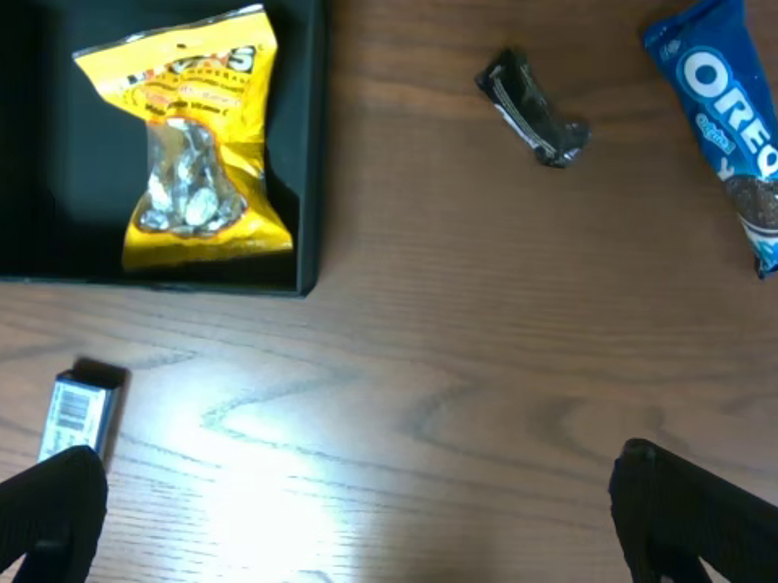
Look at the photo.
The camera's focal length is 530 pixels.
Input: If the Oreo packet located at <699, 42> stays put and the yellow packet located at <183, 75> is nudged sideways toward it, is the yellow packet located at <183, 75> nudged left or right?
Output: right
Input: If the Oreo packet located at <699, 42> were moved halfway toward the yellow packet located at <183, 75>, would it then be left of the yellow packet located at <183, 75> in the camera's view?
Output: no
